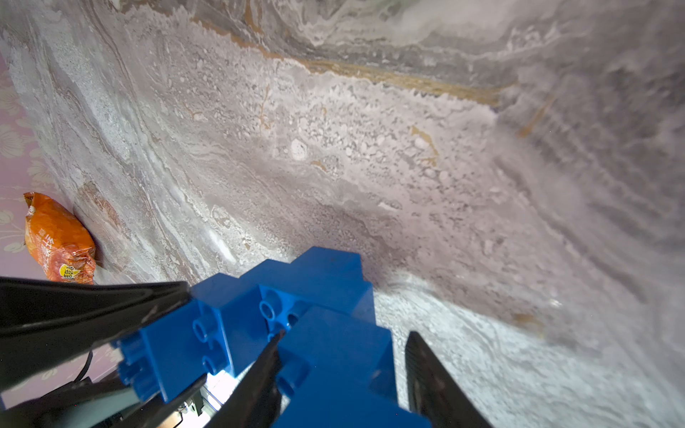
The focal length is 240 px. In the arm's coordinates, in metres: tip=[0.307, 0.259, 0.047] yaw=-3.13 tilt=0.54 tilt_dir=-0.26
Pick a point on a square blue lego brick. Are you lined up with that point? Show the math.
Square blue lego brick: at (336, 341)
Spot straight below the gripper: (379, 293)
Offset right in the image ≈ 0.005 m (measured parallel to the ground, though from here the point appears left of the landing spot)
Offset up in the image ≈ 0.017 m (measured parallel to the ground, though from here the point appears below the landing spot)
Image right, in the arm's axes = (cos(yaw), sin(yaw)) = (cos(-3.13), sin(-3.13)) = (-1.000, -0.012)
Image up, in the arm's axes = (-sin(yaw), cos(yaw)) = (0.012, -1.000)
Move = offset right × image right + offset up × image up = 0.005 × (-1.000, -0.012) + 0.017 × (0.012, -1.000) = (-0.005, -0.017) m
Target = tip + move = (0.307, 0.259) + (-0.005, -0.017) = (0.302, 0.242) m
Distance to move = √((-0.005)² + (-0.017)²) = 0.018 m
Lined up (within 0.02 m)? 0.018 < 0.02, so yes
